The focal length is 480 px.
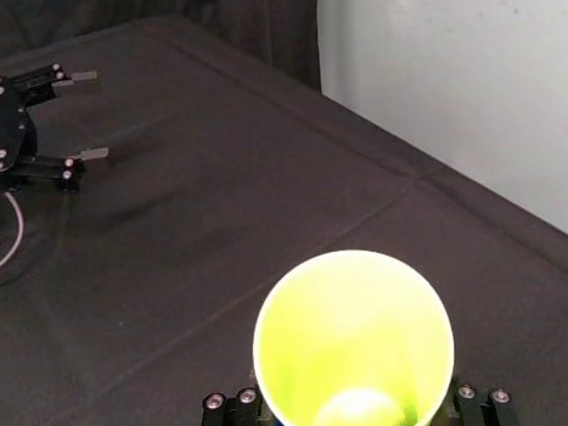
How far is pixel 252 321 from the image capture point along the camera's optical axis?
335mm

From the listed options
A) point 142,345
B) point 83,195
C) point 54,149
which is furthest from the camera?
point 54,149

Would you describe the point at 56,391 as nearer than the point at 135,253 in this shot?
Yes

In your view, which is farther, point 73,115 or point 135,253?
point 73,115

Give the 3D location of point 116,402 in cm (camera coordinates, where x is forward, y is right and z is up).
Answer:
(30.2, -10.2, -11.6)

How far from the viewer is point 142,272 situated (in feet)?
1.25

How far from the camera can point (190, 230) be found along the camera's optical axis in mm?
410

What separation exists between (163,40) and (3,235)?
1.326 feet

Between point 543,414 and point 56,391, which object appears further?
point 56,391

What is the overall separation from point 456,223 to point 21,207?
1.268ft

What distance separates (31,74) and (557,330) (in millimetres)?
421

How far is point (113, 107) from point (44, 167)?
26.4 cm

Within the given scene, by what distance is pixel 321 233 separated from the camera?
1.284ft

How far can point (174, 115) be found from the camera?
1.818ft

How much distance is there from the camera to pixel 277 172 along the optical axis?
45.8 centimetres

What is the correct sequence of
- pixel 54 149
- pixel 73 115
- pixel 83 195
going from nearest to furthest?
pixel 83 195
pixel 54 149
pixel 73 115

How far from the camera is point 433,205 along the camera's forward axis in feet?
1.32

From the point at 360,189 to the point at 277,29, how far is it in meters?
0.51

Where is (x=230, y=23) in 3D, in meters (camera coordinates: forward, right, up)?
(0.837, -0.092, 0.329)

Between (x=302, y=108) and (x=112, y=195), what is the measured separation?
22.2 cm

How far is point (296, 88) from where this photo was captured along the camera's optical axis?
0.58 meters

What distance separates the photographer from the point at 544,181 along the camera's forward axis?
0.66 m

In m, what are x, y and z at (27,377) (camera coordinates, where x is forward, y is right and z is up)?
(0.322, -0.165, -0.107)
